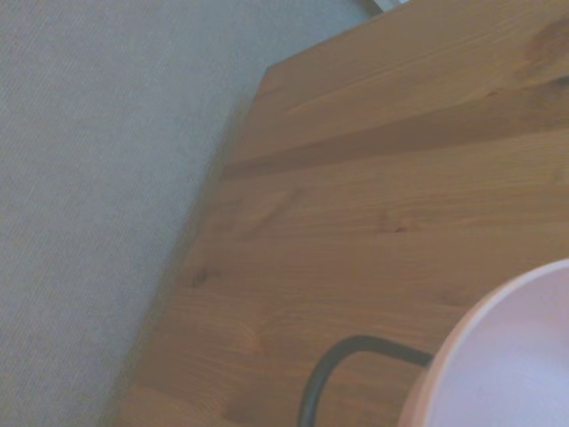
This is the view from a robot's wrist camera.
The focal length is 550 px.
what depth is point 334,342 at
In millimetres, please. about 338mm
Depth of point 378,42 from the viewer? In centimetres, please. about 47.4cm
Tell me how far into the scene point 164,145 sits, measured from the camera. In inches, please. about 24.3in
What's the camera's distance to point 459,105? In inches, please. about 14.1in
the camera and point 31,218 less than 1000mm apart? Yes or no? yes
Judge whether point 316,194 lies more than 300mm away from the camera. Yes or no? yes
